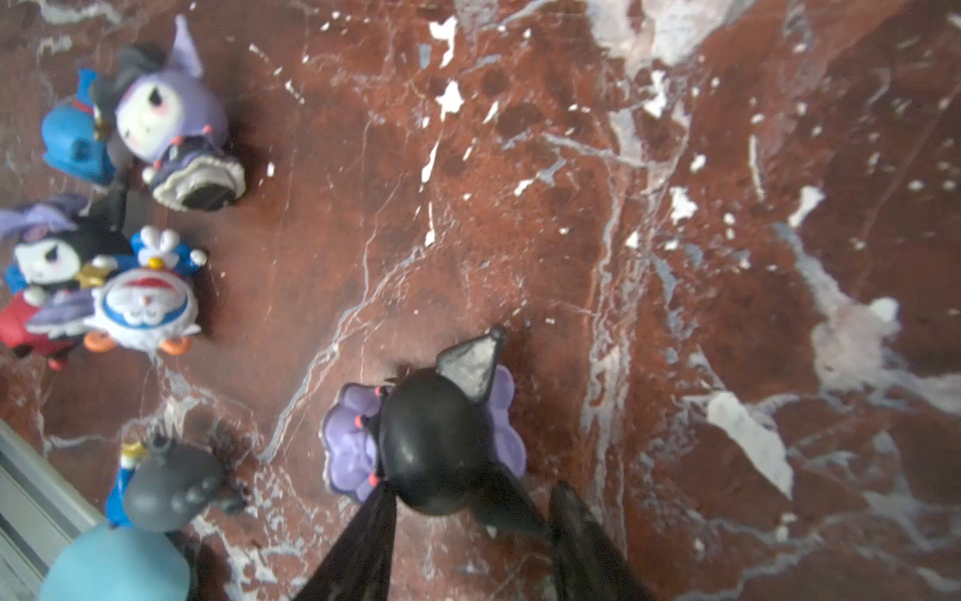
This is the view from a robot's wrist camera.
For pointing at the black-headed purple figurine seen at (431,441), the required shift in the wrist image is up.
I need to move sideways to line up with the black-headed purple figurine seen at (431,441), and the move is 8 millimeters left.
